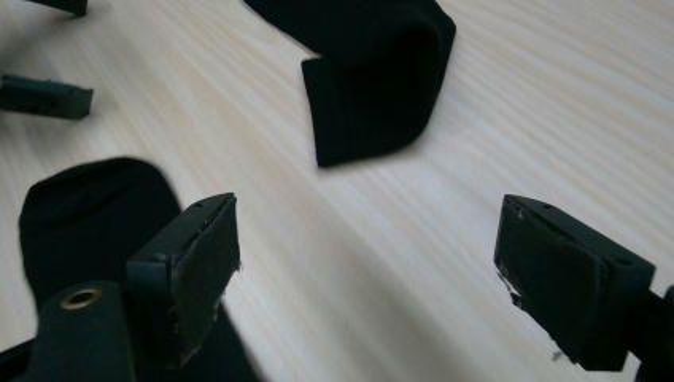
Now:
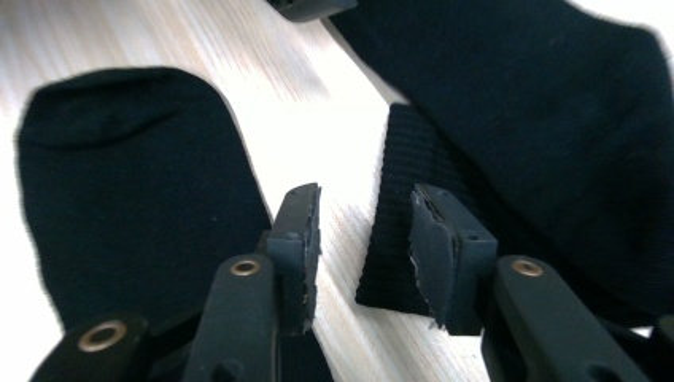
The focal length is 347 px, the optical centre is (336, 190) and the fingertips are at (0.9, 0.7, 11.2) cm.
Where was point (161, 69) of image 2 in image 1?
[115, 159]
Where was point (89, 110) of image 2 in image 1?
[69, 194]
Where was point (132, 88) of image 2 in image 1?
[97, 174]
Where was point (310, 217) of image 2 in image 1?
[198, 234]
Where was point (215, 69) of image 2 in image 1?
[157, 153]
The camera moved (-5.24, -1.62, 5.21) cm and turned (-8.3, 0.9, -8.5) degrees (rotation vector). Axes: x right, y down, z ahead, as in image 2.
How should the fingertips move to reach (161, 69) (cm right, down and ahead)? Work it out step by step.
Same point in image 1: (115, 159)
Lens distortion: small
With the camera's turn undone = (115, 159) rotated by (8.3, -0.9, 8.5) degrees = (111, 72)
Shift in x = 111 - 161 = -50 px
Pixels from centre = 111 - 336 = -225 px
Depth = (focal length * move right - pixels from centre * move ahead) / shift = (347 * (-5.24) - (-225) * 5.21) / (-50) = (-1818.28 - (-1172.25)) / (-50) = -646.03 / (-50) = 12.9 cm
Right of the camera = (x - centre x) * depth / focal length = (161 - 336) * 12.9 / 347 = -6.5 cm
Down from the camera = (y - centre y) * depth / focal length = (69 - 190) * 12.9 / 347 = -4.5 cm
From the fingertips = (right, down, depth) - fingertips = (-6.5, -4.5, 12.9) - (0.9, 0.7, 11.2) = (-7.4, -5.2, 1.7) cm
Would closing now pinch that exact spot? no
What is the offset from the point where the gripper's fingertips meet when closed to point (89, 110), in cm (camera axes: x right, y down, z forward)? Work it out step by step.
Same point in image 1: (69, 194)
Lens distortion: small
With the camera's turn undone = (69, 194) rotated by (8.3, -0.9, 8.5) degrees = (62, 102)
Shift in x = 62 - 89 = -27 px
Pixels from centre = 62 - 336 = -274 px
Depth = (focal length * move right - pixels from centre * move ahead) / shift = (347 * (-5.24) - (-274) * 5.21) / (-27) = (-1818.28 - (-1427.54)) / (-27) = -390.74 / (-27) = 14.5 cm
Right of the camera ≈ -10.5 cm
Down from the camera ≈ -3.4 cm
From the fingertips = (right, down, depth) - fingertips = (-10.5, -3.4, 14.5) - (0.9, 0.7, 11.2) = (-11.4, -4.1, 3.3) cm
Would closing now pinch that exact spot? no
